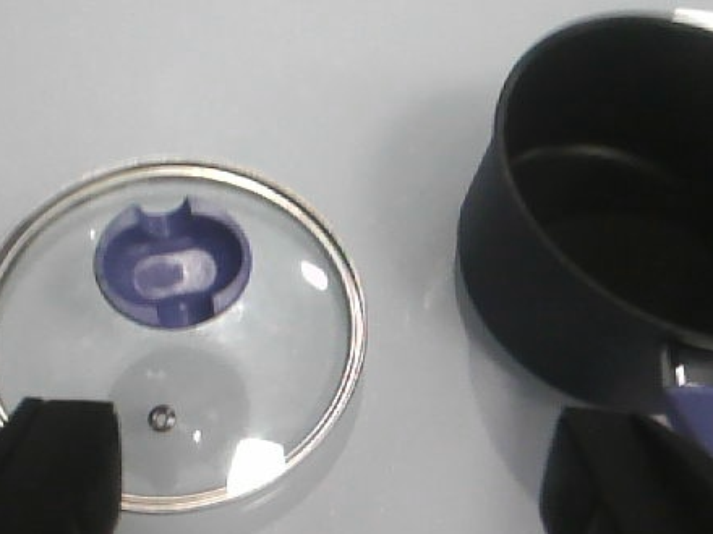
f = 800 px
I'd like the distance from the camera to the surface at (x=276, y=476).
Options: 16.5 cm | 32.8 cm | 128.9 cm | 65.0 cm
32.8 cm
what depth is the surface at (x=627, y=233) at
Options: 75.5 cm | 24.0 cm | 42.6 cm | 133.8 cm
42.6 cm
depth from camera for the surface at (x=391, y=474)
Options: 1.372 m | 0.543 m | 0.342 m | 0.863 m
0.342 m
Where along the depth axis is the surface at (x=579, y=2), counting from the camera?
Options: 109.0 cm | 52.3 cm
52.3 cm
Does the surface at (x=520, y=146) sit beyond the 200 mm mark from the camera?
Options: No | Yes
Yes
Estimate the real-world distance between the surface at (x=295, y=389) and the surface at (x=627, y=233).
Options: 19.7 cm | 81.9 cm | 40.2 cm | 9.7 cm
19.7 cm
